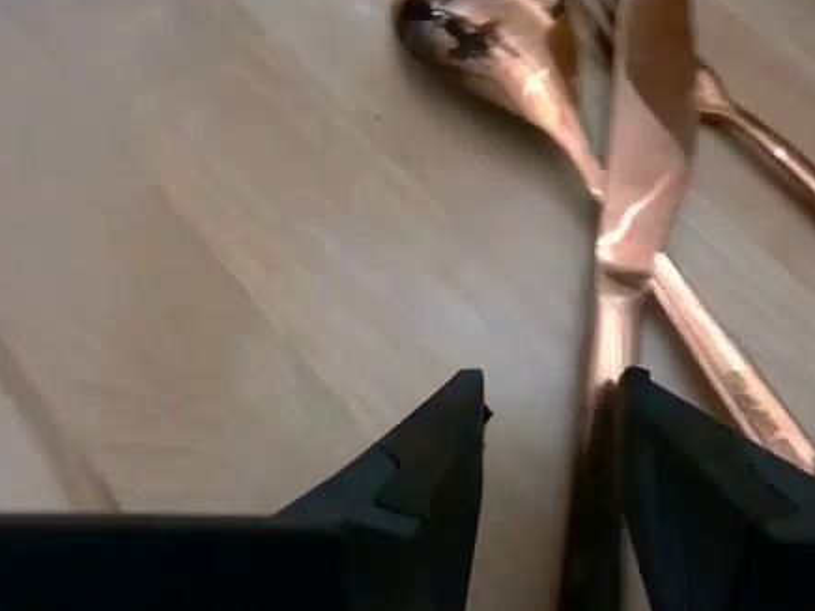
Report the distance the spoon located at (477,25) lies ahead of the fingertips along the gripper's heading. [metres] The spoon located at (477,25) is 0.064 metres ahead.
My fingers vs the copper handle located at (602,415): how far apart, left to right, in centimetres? 1.2 centimetres to the right, more or less.
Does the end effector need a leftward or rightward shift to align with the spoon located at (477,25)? Confirmed: left.
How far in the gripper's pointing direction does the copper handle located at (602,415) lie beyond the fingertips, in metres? 0.011 metres or so.
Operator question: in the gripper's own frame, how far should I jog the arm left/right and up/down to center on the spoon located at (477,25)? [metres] Shift 0.014 metres to the left and 0.064 metres up.
